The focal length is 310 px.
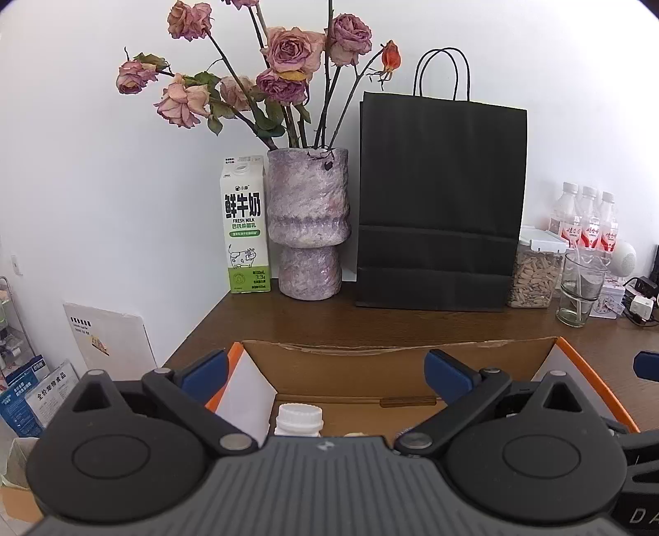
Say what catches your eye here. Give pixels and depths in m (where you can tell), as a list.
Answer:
- brown table (412, 322): 0.443 m
- cardboard box (396, 363): 0.269 m
- milk carton (245, 225): 0.486 m
- tall black paper bag (441, 202): 0.419 m
- purple vase (307, 231): 0.445 m
- little white bottle (297, 419)

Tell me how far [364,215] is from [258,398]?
11.52 inches

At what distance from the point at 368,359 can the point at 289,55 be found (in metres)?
0.333

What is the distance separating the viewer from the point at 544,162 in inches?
17.76

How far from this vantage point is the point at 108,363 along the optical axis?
0.836 m

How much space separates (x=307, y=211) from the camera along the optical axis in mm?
433

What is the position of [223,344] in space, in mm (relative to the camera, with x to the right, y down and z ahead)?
(-139, 91, 389)

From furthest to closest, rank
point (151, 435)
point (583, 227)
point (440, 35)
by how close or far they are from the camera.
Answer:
point (583, 227) > point (440, 35) > point (151, 435)

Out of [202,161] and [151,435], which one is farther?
[202,161]

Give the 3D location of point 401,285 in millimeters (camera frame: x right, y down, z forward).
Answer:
(114, 15, 465)

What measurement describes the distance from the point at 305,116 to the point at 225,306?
1.044 feet

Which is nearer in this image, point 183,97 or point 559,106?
point 183,97

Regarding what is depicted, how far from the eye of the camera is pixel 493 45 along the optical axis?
386 millimetres

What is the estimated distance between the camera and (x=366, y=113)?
394 mm

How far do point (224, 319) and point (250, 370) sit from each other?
0.677ft

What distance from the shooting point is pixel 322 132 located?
39.4 centimetres

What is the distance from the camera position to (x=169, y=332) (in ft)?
2.396

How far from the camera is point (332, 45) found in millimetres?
299
